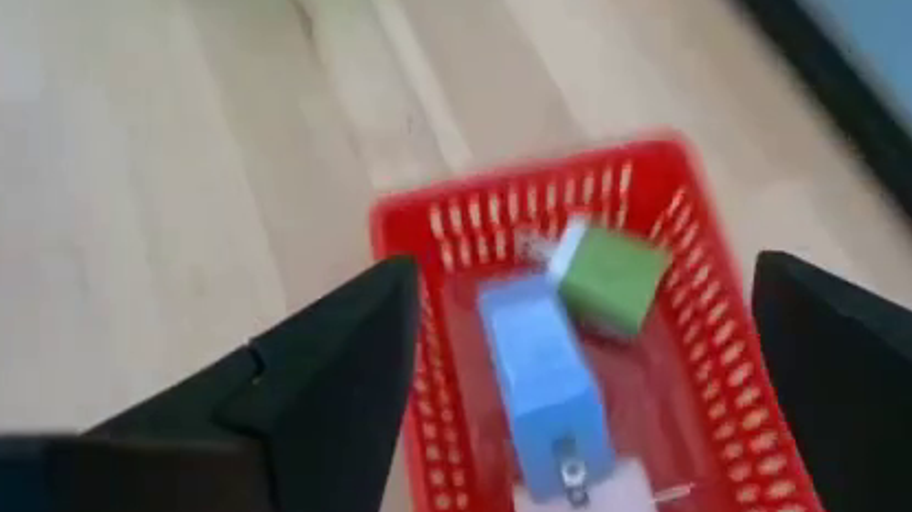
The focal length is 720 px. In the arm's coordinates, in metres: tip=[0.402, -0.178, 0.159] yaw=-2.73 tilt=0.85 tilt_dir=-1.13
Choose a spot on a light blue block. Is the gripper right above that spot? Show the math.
Light blue block: at (554, 405)
Spot straight below the gripper: (577, 405)
Gap right in the picture ≈ -0.006 m
Gap up in the picture ≈ 0.001 m
Picture right, in the arm's axes = (cos(yaw), sin(yaw)) = (cos(-2.73), sin(-2.73)) = (-0.916, -0.400)
Picture up, in the arm's axes = (-sin(yaw), cos(yaw)) = (0.400, -0.916)
Move = gap right × picture right + gap up × picture up = -0.006 × (-0.916, -0.400) + 0.001 × (0.400, -0.916) = (0.006, 0.001) m
Goal = tip + move = (0.402, -0.178) + (0.006, 0.001) = (0.408, -0.177) m
Length of the move = √(0.006² + 0.001²) = 0.006 m
Lined up (within 0.02 m)? 0.006 < 0.02, so yes
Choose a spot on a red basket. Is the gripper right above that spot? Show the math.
Red basket: at (691, 398)
Spot straight below the gripper: (577, 405)
Gap right in the picture ≈ 0.044 m
Gap up in the picture ≈ 0.013 m
Picture right, in the arm's axes = (cos(yaw), sin(yaw)) = (cos(-2.73), sin(-2.73)) = (-0.916, -0.400)
Picture up, in the arm's axes = (-sin(yaw), cos(yaw)) = (0.400, -0.916)
Move = gap right × picture right + gap up × picture up = 0.044 × (-0.916, -0.400) + 0.013 × (0.400, -0.916) = (-0.035, -0.030) m
Goal = tip + move = (0.402, -0.178) + (-0.035, -0.030) = (0.367, -0.208) m
Length of the move = √((-0.035)² + (-0.030)²) = 0.046 m
Lined up (within 0.02 m)? 0.046 ≥ 0.02, so no
